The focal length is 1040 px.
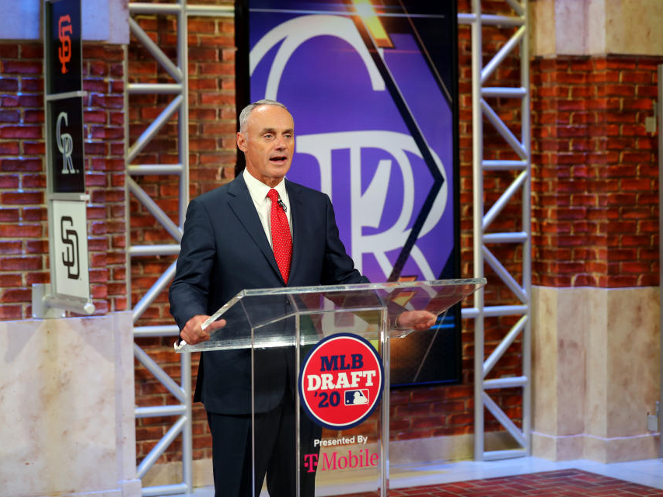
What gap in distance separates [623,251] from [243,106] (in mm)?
2542

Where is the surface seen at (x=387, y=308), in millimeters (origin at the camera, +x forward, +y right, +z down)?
(3107, 166, 179)

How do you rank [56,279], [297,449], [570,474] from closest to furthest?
[297,449] < [56,279] < [570,474]

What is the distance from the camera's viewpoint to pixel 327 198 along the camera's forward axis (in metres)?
3.68

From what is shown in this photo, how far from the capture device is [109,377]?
5.38 metres

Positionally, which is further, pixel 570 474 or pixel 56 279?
pixel 570 474

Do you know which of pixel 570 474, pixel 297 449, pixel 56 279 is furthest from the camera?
pixel 570 474

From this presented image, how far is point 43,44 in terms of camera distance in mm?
5158

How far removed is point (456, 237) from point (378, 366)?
345cm

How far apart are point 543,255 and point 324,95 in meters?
1.80

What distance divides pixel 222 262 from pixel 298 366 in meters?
0.64

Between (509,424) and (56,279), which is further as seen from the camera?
(509,424)

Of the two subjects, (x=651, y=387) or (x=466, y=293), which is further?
(x=651, y=387)

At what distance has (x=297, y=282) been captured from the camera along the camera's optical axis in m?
3.44

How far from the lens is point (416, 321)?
318cm

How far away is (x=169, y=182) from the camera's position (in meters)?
5.86

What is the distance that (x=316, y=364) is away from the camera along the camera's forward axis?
9.71ft

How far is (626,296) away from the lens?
21.3 ft

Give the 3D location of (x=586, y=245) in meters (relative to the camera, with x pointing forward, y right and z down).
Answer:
(6.60, 1.61, -0.02)

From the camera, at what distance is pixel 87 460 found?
535cm

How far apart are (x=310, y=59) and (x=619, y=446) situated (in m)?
3.05

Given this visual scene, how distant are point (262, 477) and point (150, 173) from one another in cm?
303

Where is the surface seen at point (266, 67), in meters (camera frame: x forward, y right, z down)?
(5.91, -0.37, -1.03)
